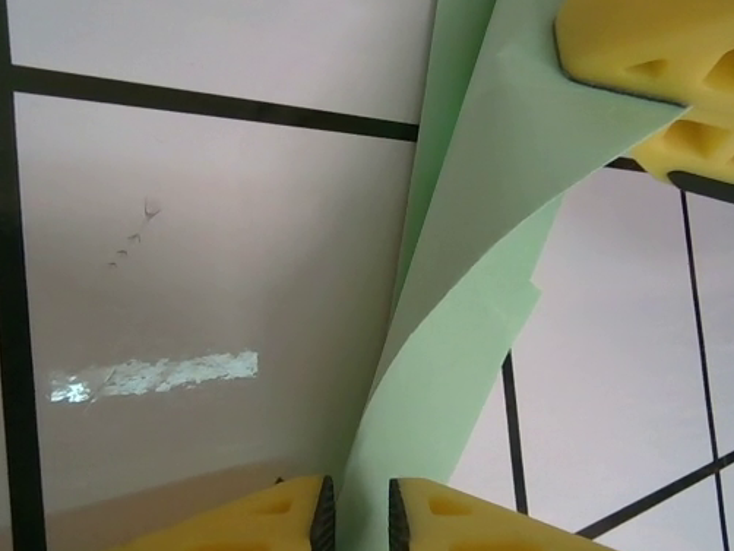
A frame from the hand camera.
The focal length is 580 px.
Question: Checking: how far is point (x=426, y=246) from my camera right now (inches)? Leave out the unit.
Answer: 4.2

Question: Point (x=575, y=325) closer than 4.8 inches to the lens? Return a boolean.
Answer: False

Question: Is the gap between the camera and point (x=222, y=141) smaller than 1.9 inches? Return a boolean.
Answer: False

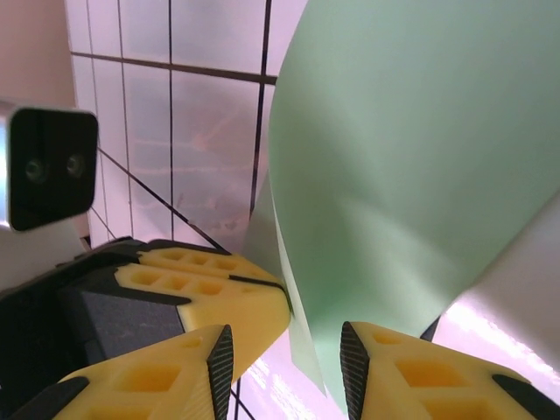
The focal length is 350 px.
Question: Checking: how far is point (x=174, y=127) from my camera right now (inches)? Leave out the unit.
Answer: 9.3

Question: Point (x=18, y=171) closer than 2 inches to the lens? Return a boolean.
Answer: False

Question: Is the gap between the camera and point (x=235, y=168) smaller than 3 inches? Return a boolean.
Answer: False

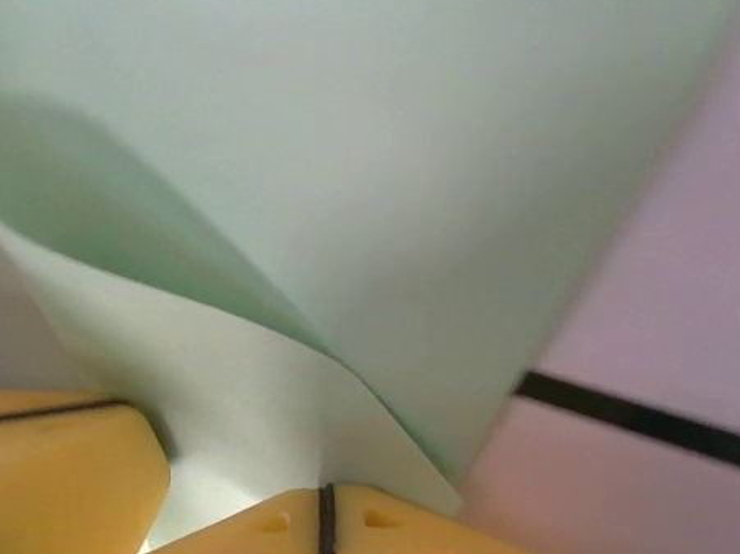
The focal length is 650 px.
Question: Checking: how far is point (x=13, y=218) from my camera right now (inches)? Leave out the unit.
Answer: 4.4

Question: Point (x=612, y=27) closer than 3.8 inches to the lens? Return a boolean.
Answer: True

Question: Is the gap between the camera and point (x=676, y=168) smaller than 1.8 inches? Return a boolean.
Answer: False

